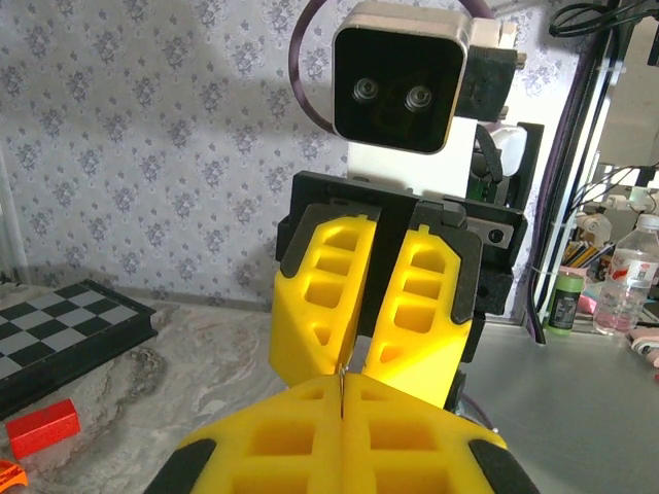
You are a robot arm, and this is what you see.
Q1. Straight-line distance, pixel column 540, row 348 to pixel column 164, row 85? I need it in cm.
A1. 77.8 centimeters

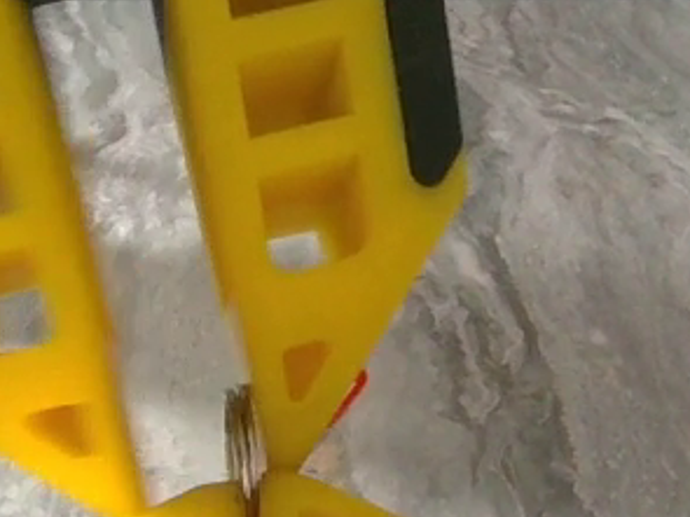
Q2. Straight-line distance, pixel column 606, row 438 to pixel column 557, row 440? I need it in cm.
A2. 2.7 centimeters

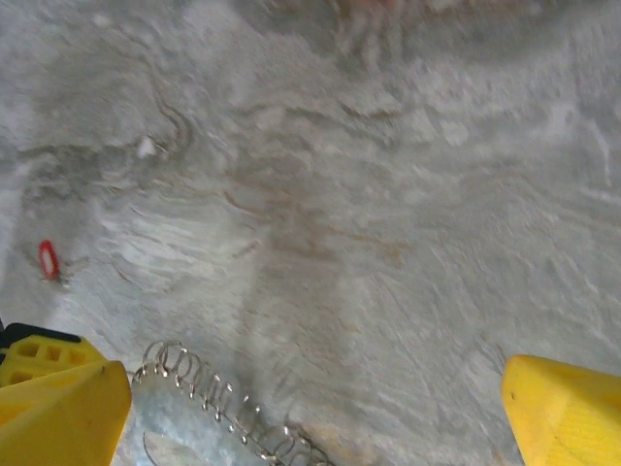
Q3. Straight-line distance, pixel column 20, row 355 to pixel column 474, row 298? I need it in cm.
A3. 24.9 centimeters

